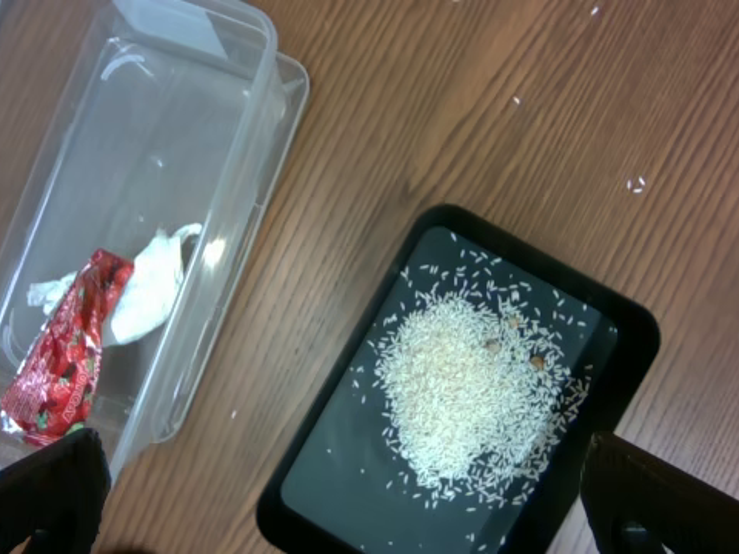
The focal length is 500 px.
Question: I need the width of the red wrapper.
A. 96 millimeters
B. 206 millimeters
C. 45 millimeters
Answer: C. 45 millimeters

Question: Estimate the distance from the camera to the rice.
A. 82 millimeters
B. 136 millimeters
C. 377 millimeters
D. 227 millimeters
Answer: C. 377 millimeters

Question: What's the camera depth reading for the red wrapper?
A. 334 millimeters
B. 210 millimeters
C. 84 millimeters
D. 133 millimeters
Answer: A. 334 millimeters

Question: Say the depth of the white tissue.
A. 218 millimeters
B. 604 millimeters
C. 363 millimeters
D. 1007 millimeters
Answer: C. 363 millimeters

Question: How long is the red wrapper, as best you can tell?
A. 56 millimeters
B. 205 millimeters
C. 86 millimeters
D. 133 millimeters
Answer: D. 133 millimeters

